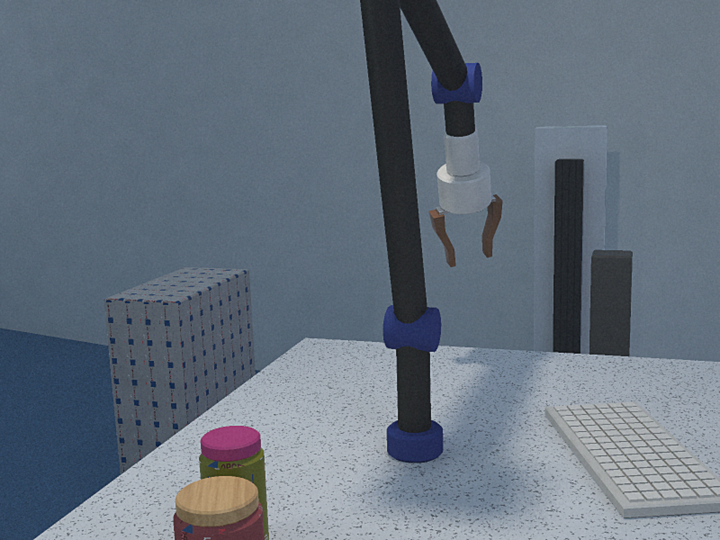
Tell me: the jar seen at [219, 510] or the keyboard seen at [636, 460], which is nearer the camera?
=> The jar is the nearer one.
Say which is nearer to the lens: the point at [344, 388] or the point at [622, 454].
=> The point at [622, 454] is closer.
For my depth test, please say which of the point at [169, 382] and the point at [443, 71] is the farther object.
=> The point at [169, 382] is farther.
